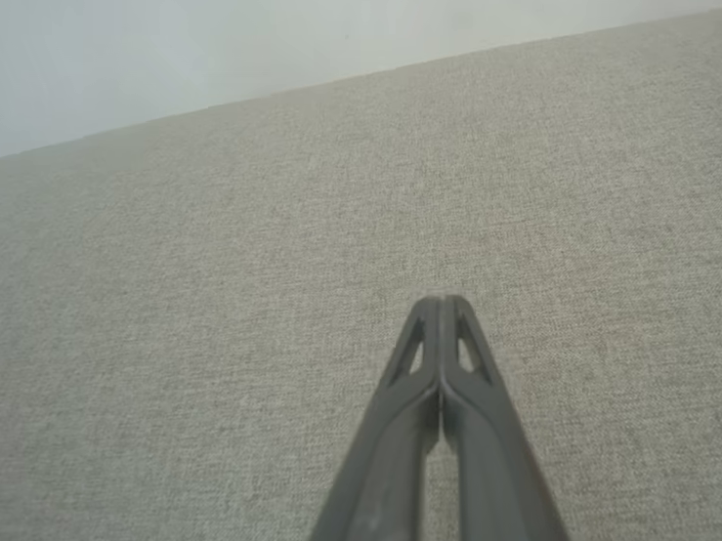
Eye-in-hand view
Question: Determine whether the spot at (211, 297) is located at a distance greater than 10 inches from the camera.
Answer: No.

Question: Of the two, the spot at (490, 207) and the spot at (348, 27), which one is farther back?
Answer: The spot at (348, 27).

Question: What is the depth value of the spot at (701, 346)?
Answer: Approximately 5.0 inches.

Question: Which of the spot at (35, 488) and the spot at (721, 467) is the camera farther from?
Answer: The spot at (35, 488).

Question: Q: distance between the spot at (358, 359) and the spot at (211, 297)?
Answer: Approximately 3.1 inches.

